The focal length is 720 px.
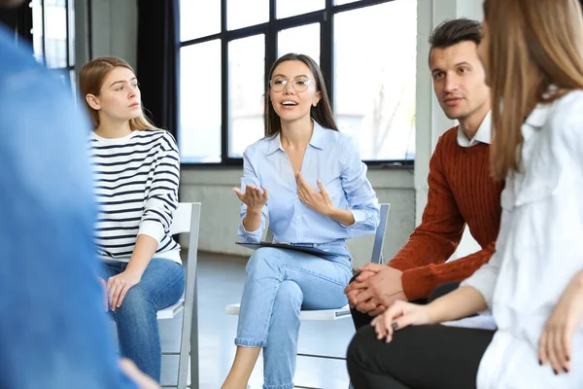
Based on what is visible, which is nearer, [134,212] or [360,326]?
[360,326]

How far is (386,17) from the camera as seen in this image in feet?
19.6

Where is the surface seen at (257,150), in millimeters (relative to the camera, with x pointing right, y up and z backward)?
(-123, 163, -2637)

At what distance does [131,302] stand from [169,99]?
6.22 metres

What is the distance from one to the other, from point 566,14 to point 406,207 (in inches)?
178

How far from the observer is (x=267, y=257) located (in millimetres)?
2232

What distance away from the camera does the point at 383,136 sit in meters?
6.13

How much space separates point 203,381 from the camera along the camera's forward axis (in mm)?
2979

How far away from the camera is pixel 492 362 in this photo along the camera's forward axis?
3.75 feet

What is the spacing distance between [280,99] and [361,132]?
3.78 meters

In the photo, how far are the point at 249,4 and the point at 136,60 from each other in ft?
6.09

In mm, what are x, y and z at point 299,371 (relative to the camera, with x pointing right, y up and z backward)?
(36, -770, -3113)

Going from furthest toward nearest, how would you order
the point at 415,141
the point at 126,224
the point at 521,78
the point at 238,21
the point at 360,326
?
the point at 238,21 → the point at 415,141 → the point at 126,224 → the point at 360,326 → the point at 521,78

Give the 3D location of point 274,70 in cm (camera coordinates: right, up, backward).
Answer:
(-6, 46, -266)

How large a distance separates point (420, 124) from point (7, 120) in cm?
505

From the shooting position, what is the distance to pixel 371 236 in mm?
5930

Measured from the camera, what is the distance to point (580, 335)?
3.68 feet

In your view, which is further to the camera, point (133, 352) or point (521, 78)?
point (133, 352)

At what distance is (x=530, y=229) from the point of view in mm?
1145

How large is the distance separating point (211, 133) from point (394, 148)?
271cm

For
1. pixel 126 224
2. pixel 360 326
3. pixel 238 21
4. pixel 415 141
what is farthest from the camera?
pixel 238 21

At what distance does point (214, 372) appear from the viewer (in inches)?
123
